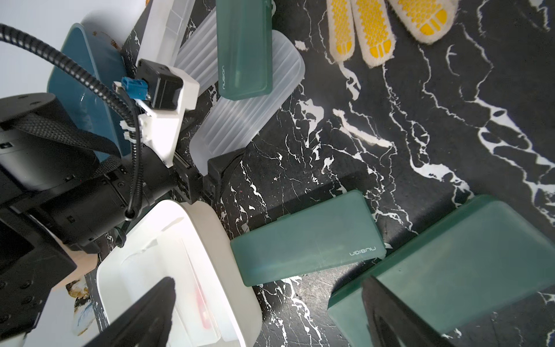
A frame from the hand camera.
(1) Which direction, right or left, would a robot push the teal storage box at (480, 259) to get it to the green case at (326, 236)?
Solution: left
(2) Does a forward move of 20 cm take the gripper's fingertips past the green case at (326, 236)? (Y/N)
Solution: Y
